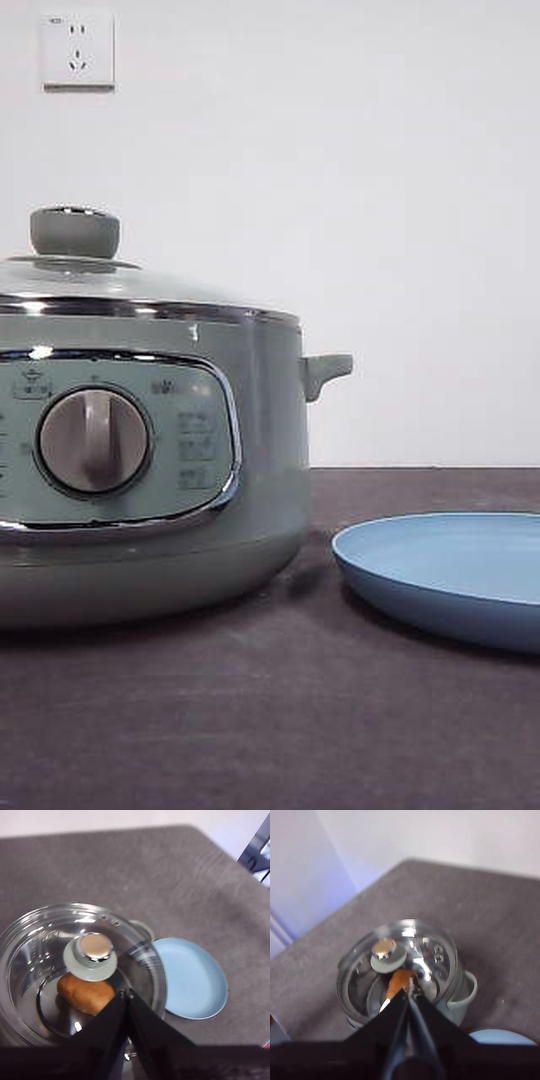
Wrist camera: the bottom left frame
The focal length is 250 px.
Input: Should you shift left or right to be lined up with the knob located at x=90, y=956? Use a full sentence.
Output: The knob located at x=90, y=956 lies to the gripper's left.
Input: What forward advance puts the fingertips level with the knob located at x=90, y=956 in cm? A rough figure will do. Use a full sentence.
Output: Projected onto the approach axis, the distance from the fingertips to the knob located at x=90, y=956 comes to 17cm.
